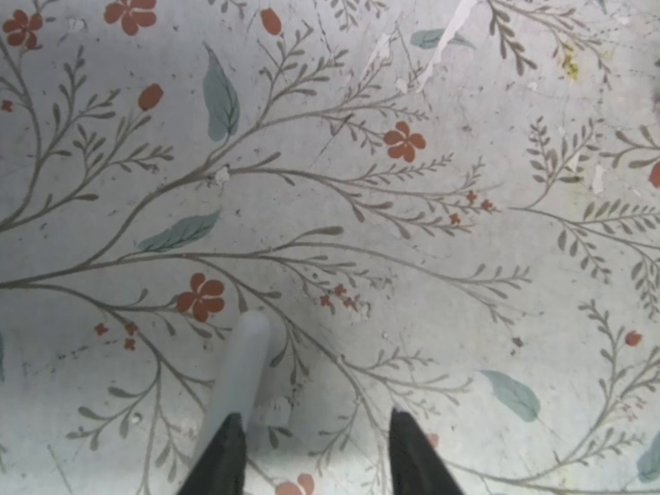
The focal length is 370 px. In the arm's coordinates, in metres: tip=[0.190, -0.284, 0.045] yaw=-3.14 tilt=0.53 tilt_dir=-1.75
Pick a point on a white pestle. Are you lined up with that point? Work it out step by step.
White pestle: at (251, 341)
Spot straight below the gripper: (301, 386)
Error right in the picture ≈ -0.017 m
Error up in the picture ≈ 0.015 m
Picture right, in the arm's axes = (cos(yaw), sin(yaw)) = (cos(-3.14), sin(-3.14)) = (-1.000, -0.002)
Picture up, in the arm's axes = (-sin(yaw), cos(yaw)) = (0.002, -1.000)
Move = error right × picture right + error up × picture up = -0.017 × (-1.000, -0.002) + 0.015 × (0.002, -1.000) = (0.017, -0.015) m
New position = tip + move = (0.190, -0.284) + (0.017, -0.015) = (0.207, -0.299) m
Distance to move = √(0.017² + (-0.015)²) = 0.023 m
Lined up (within 0.02 m)? 0.023 ≥ 0.02, so no
